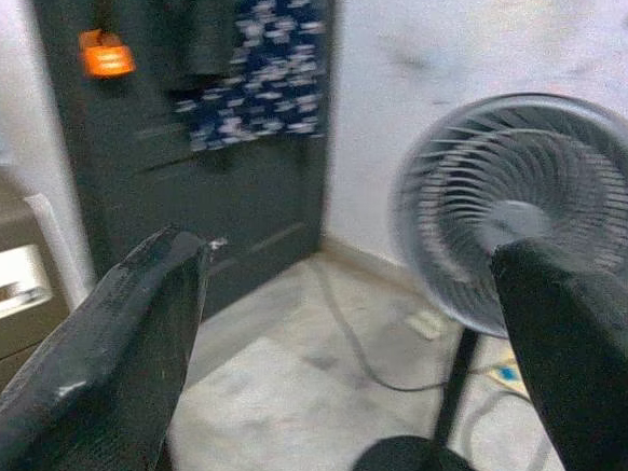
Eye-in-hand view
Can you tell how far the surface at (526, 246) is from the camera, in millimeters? Roughly 92 millimeters from the viewpoint.
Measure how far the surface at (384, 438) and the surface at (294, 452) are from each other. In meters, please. About 0.197 meters, straight-line.
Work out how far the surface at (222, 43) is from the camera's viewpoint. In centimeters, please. 86.4 centimeters or so.
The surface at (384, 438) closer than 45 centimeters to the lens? no
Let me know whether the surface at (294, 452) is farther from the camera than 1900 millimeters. no
